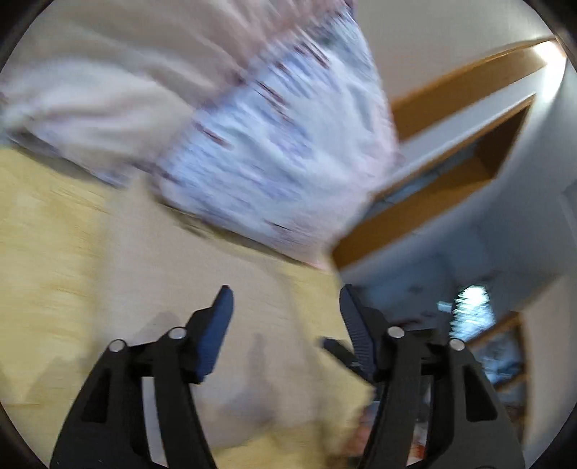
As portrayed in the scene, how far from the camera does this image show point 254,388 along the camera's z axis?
0.20m

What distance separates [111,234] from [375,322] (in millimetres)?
213

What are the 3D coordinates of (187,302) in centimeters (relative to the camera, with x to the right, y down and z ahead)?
(-9.9, 6.6, 19.7)

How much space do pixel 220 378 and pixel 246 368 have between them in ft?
0.12

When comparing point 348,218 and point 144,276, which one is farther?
point 348,218

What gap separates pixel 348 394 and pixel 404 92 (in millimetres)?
661

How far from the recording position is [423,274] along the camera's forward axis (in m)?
3.78

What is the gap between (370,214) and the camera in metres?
1.69

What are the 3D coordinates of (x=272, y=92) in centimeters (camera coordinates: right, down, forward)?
(-1.6, -16.1, 21.1)

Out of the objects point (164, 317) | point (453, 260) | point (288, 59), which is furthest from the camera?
point (453, 260)

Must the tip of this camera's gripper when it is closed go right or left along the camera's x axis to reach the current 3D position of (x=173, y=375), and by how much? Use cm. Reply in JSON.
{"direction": "left", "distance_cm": 3.5}

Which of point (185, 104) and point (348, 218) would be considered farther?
point (348, 218)

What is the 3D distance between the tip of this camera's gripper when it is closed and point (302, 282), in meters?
0.32

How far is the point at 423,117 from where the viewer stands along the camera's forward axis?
451mm

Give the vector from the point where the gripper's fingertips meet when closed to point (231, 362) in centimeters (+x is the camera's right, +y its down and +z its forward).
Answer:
(-5.8, 9.7, 6.8)

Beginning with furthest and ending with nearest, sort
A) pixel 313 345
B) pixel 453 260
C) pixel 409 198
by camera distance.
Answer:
pixel 453 260, pixel 409 198, pixel 313 345

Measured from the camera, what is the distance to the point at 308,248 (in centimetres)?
40.8

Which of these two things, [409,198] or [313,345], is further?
[409,198]

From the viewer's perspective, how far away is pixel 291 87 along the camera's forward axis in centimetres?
21.5

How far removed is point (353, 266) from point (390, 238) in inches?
14.96

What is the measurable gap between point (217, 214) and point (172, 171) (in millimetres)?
77

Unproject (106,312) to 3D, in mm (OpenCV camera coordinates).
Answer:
(-140, 60, 122)

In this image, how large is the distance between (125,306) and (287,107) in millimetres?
262

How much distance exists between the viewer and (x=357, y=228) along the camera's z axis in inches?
68.31

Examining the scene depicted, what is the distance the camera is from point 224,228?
29.7cm

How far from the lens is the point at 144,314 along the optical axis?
0.15 meters

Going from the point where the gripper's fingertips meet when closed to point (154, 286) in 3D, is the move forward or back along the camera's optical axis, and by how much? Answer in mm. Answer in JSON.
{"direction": "forward", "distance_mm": 44}
